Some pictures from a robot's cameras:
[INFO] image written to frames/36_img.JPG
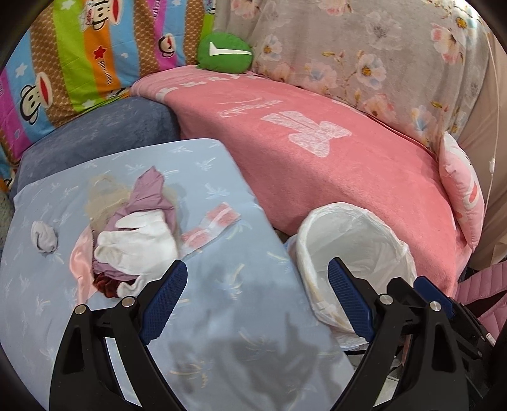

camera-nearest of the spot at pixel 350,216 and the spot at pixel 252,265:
spot at pixel 252,265
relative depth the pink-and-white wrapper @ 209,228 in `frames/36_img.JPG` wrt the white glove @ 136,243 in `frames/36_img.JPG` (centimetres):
8.3
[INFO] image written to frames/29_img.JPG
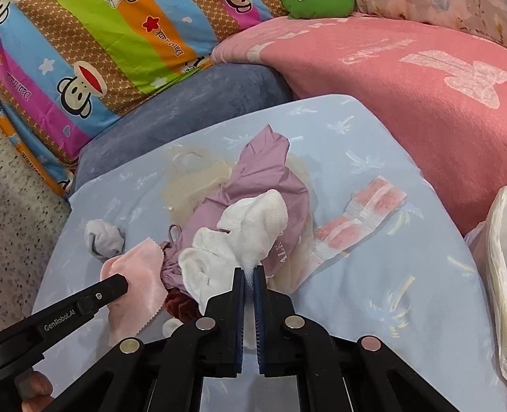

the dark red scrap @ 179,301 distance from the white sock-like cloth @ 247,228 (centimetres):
10.5
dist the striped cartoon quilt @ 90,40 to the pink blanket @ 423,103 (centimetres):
98.2
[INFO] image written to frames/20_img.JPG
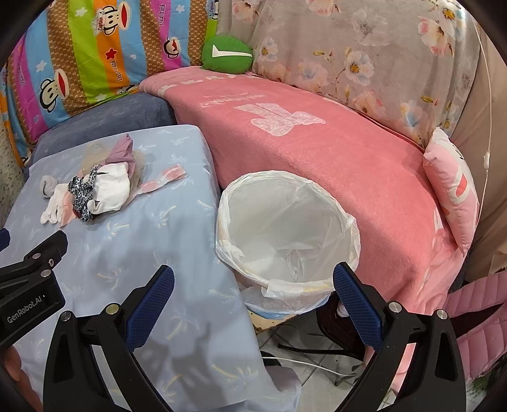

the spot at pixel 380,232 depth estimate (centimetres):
32.3
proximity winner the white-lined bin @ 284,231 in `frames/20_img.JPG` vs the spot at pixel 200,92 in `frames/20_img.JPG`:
white-lined bin @ 284,231 in `frames/20_img.JPG`
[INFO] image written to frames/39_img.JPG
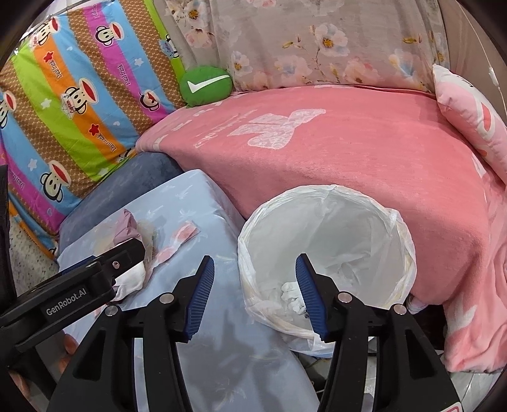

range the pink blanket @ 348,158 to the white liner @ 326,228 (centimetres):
14.3
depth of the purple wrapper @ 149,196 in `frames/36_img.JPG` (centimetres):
21.9
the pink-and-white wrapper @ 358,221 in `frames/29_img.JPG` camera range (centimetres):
21.1
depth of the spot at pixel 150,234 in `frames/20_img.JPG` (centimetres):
28.0
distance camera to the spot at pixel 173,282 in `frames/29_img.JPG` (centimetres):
19.1
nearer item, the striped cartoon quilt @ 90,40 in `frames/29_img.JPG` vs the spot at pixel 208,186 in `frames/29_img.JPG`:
spot at pixel 208,186 in `frames/29_img.JPG`
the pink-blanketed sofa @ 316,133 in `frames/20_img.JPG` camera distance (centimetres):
51.4
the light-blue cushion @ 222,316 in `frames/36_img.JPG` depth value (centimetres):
20.9
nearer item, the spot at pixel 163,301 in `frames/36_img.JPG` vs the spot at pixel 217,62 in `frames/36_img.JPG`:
spot at pixel 163,301 in `frames/36_img.JPG`
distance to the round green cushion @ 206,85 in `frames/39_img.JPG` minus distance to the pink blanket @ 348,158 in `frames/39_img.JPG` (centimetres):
71.2
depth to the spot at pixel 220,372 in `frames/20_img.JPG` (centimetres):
16.9
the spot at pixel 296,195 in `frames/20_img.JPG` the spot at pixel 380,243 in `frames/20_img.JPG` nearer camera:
spot at pixel 380,243 in `frames/20_img.JPG`
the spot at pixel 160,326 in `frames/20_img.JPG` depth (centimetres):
19.4
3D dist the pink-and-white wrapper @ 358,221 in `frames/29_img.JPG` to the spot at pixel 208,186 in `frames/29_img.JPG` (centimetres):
14.8
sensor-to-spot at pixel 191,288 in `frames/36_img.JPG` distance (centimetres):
22.7
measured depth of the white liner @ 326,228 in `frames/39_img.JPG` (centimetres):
37.3
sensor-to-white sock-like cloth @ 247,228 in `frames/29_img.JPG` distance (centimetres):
13.3
